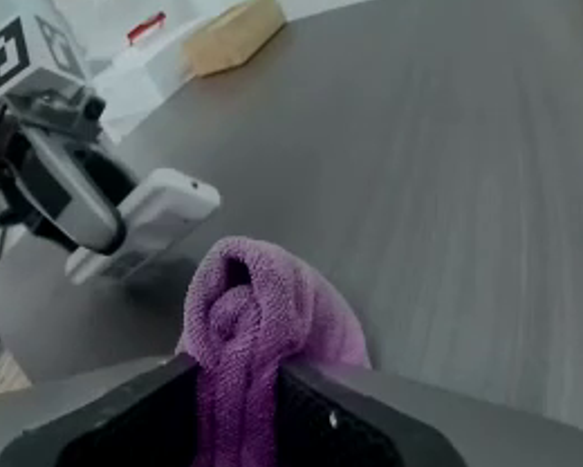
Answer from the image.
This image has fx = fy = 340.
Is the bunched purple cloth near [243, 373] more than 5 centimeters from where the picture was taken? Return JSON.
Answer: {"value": true}
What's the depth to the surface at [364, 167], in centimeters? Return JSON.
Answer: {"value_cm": 25.4}
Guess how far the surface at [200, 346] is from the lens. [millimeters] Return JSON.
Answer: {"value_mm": 103}
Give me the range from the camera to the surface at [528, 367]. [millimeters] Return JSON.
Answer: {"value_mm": 130}
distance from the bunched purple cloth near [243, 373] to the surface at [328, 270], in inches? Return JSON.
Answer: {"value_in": 4.3}
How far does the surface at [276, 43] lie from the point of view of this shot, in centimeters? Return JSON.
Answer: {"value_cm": 58.5}
